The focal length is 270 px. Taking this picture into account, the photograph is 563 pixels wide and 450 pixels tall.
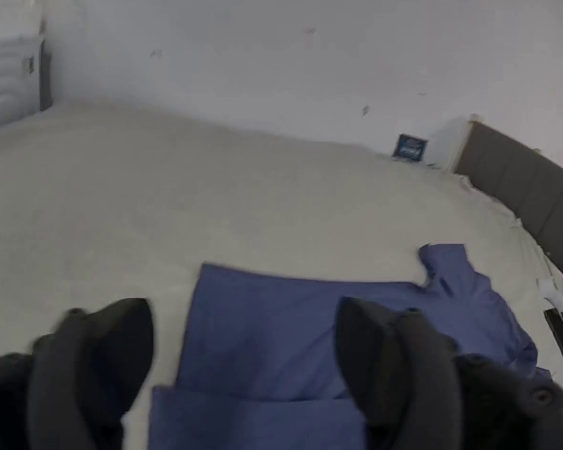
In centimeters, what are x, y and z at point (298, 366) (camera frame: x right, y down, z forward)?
(2.6, 18.9, 33.1)

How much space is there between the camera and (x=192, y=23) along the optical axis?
0.86 metres

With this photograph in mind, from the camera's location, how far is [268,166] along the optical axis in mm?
790

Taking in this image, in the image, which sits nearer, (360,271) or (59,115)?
(360,271)

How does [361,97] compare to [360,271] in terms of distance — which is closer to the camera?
[360,271]

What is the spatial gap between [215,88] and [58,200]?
2.784 ft

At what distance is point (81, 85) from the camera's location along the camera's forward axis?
0.95 meters

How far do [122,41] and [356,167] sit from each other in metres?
1.16

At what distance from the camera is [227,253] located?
463 millimetres

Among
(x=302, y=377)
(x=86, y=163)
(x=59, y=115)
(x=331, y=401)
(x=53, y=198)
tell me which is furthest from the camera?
(x=59, y=115)

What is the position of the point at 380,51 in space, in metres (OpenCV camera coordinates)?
(0.471, -0.741, 0.982)

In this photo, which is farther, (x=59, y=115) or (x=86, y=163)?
(x=59, y=115)

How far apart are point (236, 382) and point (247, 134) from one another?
917 millimetres

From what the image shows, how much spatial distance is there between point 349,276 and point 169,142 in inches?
26.59

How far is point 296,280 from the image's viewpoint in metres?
0.45

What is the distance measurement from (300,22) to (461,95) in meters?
0.90

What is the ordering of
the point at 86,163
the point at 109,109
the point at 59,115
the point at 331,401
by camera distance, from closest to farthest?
the point at 331,401
the point at 86,163
the point at 59,115
the point at 109,109

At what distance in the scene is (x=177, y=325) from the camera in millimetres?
330

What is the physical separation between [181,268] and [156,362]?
0.16 meters

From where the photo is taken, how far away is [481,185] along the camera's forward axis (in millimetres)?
1031

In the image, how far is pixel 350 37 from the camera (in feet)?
3.09

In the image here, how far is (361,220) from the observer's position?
65.6 centimetres

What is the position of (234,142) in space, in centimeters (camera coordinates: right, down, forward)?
(-16.5, -29.1, 91.0)
